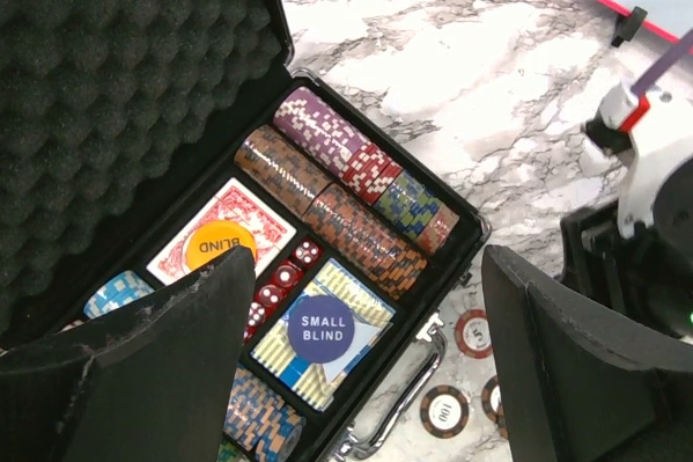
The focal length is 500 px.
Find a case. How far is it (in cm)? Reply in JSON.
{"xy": [95, 36], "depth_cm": 25.1}
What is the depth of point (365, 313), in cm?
37.5
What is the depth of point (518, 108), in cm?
47.1
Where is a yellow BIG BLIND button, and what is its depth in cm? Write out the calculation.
Location: (221, 234)
Edges: (186, 248), (252, 237)
Apparent size = √((252 − 186)² + (248 − 237)²) = 67 px
Physical size ≈ 4.7 cm
Distance = focal length × physical size / apparent size = 500 × 4.7 / 67 = 35.1 cm
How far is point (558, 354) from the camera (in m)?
0.084
